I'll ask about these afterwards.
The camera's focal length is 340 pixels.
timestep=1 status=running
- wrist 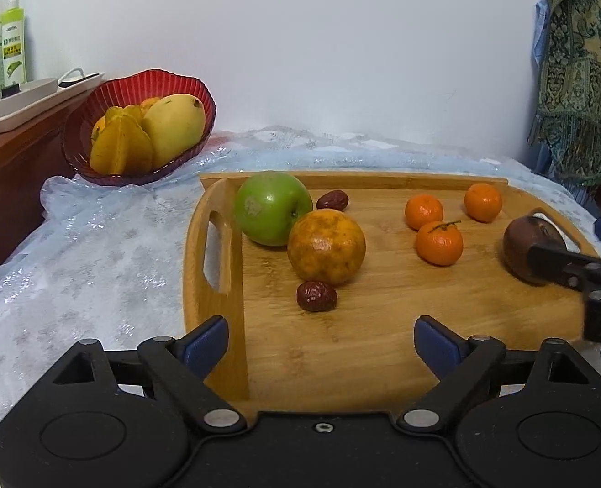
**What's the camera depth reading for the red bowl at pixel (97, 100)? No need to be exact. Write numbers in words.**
four hundred eleven millimetres

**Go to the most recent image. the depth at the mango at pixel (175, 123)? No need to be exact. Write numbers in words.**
three hundred fifty-seven millimetres

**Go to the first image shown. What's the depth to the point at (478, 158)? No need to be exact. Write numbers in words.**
five hundred seventy-six millimetres

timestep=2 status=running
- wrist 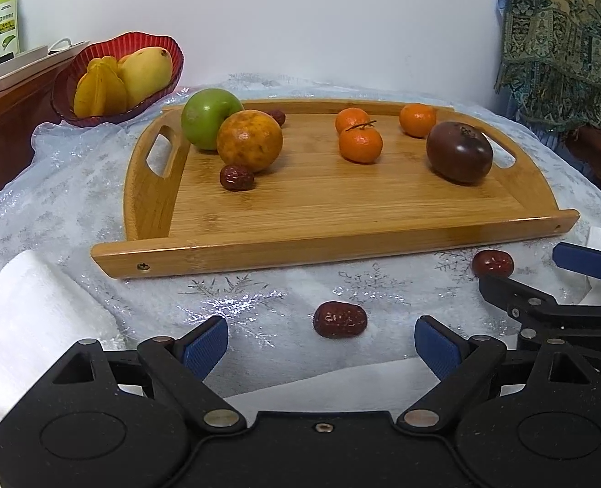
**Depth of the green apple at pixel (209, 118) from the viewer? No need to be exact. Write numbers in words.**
two hundred seventy-two millimetres

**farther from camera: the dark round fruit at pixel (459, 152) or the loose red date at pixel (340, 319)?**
the dark round fruit

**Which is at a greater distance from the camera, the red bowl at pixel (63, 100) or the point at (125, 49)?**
the point at (125, 49)

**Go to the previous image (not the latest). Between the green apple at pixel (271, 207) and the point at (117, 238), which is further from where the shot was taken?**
the point at (117, 238)

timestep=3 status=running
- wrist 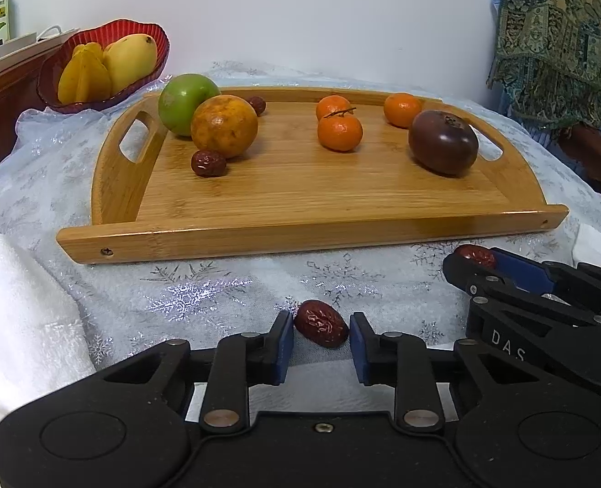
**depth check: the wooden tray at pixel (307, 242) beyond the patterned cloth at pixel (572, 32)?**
no

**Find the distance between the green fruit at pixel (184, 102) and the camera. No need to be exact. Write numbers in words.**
two hundred fifty-seven millimetres

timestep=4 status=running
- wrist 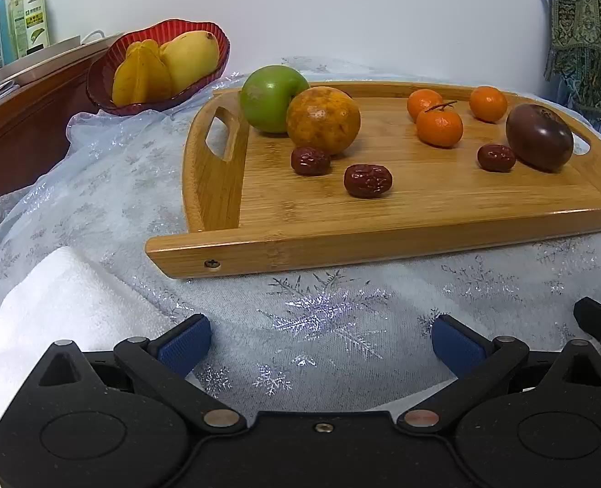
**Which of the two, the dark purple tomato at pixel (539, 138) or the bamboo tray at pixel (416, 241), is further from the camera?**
the dark purple tomato

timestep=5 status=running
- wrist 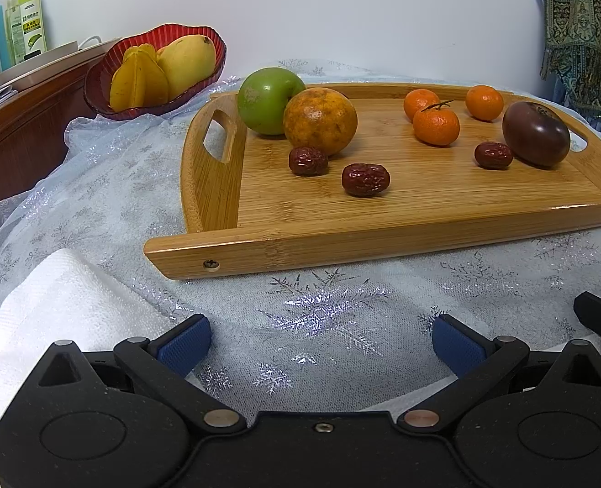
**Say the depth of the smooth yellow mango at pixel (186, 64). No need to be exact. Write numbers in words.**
three hundred sixty-seven millimetres

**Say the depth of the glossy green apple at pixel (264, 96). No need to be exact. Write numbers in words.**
two hundred forty-four millimetres

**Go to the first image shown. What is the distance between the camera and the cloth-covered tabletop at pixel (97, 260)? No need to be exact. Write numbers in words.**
two hundred sixty-one millimetres

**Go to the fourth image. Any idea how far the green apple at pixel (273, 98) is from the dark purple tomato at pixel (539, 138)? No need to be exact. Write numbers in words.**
two hundred fourteen millimetres

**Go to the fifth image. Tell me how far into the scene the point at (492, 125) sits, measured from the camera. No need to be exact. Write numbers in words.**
two hundred ninety-eight millimetres

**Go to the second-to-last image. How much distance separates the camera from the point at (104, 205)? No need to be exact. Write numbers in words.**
two hundred thirty-six millimetres

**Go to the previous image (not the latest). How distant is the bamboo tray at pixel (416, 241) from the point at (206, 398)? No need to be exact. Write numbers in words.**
one hundred thirty millimetres

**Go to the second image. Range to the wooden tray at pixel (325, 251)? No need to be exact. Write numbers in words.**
two hundred three millimetres

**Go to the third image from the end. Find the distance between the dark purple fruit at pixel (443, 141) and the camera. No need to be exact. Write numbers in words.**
two hundred fifty-five millimetres

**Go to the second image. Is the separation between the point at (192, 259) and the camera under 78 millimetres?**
no

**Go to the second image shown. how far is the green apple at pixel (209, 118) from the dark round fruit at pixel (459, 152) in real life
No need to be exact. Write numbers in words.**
two hundred seventeen millimetres

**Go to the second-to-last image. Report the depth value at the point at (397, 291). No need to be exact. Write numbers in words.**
one hundred sixty-three millimetres

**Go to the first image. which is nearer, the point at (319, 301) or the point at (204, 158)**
the point at (319, 301)

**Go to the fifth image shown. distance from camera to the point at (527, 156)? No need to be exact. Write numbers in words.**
two hundred twenty-eight millimetres

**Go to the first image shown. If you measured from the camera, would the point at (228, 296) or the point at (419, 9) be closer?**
the point at (228, 296)

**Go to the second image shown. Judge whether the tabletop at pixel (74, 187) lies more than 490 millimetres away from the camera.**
no

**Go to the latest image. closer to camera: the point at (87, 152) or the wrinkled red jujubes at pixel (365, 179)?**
the wrinkled red jujubes at pixel (365, 179)

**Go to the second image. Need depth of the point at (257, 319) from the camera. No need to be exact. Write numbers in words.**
one hundred eighty-two millimetres

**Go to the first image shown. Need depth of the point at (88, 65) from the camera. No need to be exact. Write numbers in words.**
five hundred six millimetres

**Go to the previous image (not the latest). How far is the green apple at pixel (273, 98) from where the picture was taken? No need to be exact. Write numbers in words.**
two hundred forty-four millimetres

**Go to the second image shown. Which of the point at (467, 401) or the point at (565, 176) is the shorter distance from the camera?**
the point at (467, 401)

